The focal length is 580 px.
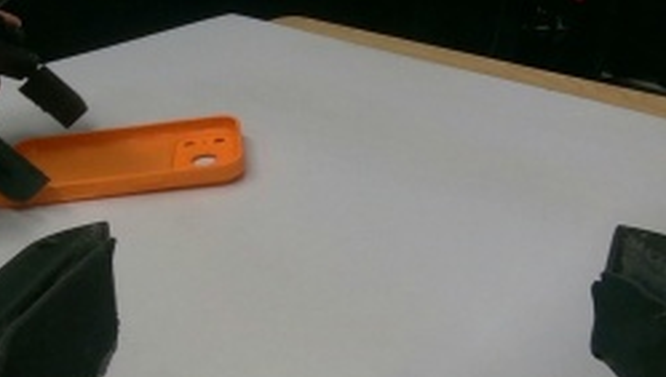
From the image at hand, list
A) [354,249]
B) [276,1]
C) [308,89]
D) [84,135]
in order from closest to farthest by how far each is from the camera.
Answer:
1. [354,249]
2. [84,135]
3. [308,89]
4. [276,1]

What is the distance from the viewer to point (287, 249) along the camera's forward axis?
28.9 cm

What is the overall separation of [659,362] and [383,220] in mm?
232

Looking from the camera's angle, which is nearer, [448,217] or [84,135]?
[448,217]

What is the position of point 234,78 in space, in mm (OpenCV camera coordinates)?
(-86, -95, 507)

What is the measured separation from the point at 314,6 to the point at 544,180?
144.1 centimetres

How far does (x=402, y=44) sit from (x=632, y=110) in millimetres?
279

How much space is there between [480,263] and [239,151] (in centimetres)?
16.1

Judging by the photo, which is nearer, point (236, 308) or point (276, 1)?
point (236, 308)

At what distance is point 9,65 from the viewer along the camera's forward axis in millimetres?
357

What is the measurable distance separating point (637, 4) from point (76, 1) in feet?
4.590

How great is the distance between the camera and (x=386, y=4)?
5.465 ft

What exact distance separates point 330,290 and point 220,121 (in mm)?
181

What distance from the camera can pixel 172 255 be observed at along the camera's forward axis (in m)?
0.287

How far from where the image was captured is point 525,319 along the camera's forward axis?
244mm

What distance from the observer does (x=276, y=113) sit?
0.439 meters

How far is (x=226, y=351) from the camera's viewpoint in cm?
22.9

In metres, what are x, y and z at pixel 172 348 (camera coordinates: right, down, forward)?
(-0.066, 0.066, 0.231)

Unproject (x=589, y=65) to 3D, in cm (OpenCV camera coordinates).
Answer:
(75.7, -36.2, 179.5)

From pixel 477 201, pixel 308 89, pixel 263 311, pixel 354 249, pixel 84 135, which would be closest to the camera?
pixel 263 311

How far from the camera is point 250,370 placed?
0.725 feet

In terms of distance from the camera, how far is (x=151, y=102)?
1.530 feet

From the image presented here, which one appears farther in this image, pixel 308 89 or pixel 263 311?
pixel 308 89
